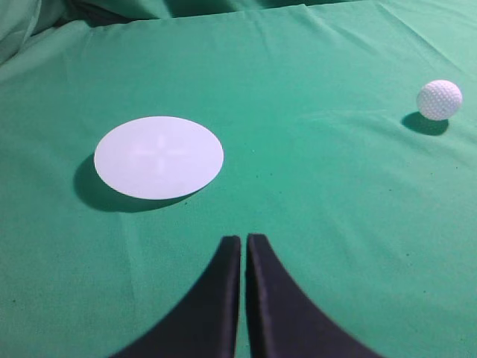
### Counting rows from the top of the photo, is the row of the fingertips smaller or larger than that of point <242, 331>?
The row number is smaller for the fingertips.

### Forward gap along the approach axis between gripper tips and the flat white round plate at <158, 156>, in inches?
Looks like 8.8 inches.

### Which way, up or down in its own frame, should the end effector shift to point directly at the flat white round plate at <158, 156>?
Move the gripper down.

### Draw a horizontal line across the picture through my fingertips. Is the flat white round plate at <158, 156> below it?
No.

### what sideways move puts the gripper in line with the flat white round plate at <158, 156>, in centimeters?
7.9 centimeters to the left or so.

